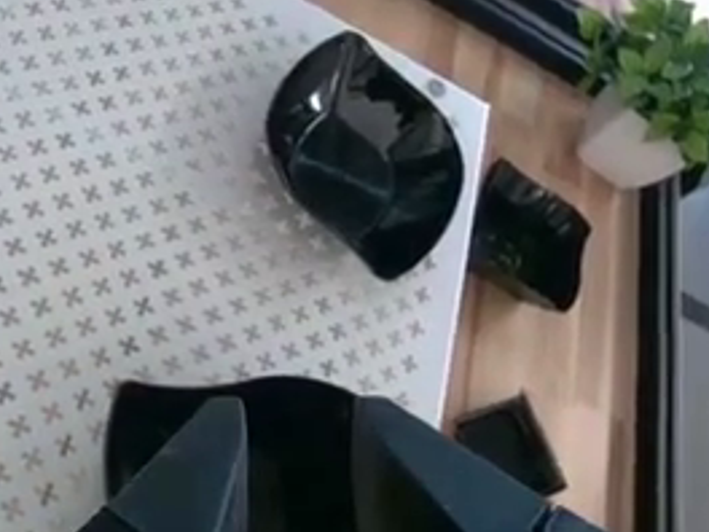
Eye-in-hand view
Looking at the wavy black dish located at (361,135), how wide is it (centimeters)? I'd estimate 8.6 centimeters.
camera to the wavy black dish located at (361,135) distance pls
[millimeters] The camera is 342 millimeters from the wavy black dish located at (361,135).
